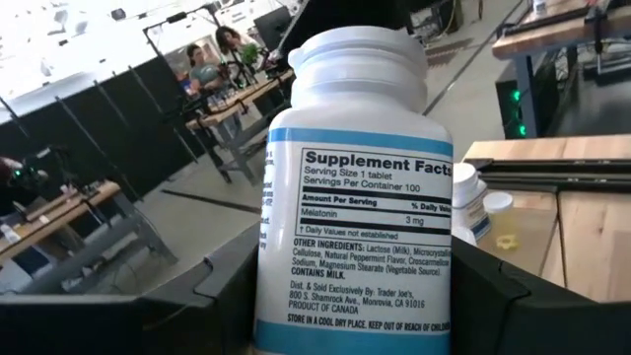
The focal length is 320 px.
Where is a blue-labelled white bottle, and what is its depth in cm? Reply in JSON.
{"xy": [356, 187], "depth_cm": 7.0}
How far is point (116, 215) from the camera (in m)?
3.006
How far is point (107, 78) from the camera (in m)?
4.104
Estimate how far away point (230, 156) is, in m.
4.279
